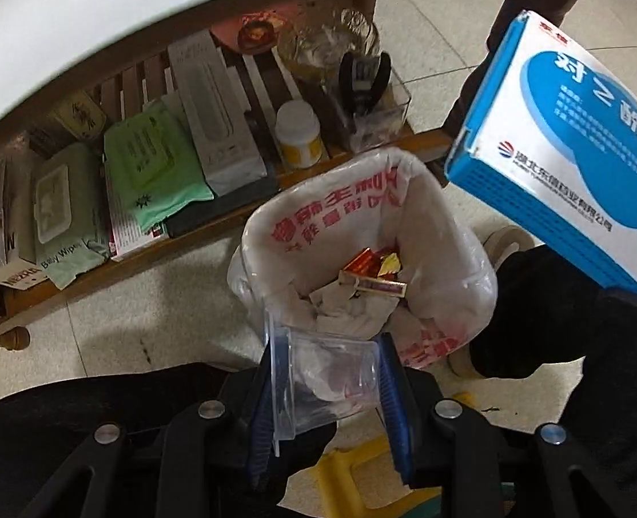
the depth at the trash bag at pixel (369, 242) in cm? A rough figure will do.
52 centimeters
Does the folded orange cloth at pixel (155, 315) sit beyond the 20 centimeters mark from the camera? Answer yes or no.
I can't see the folded orange cloth here.
